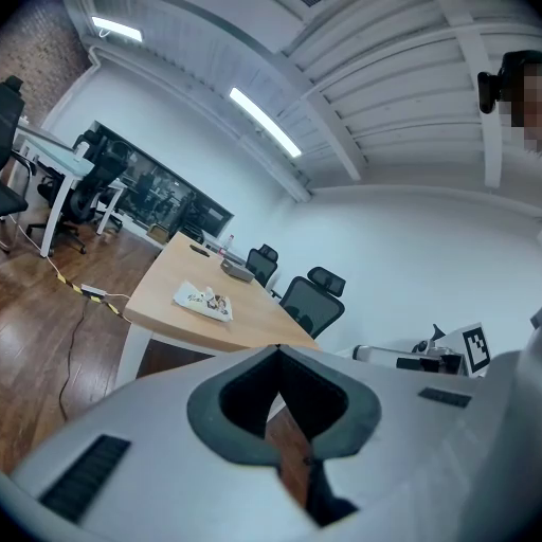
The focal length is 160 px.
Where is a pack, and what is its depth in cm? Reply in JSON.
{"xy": [203, 302], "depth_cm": 40.3}
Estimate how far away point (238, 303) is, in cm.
66.1
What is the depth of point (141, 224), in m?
2.53
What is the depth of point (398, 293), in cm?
126.6
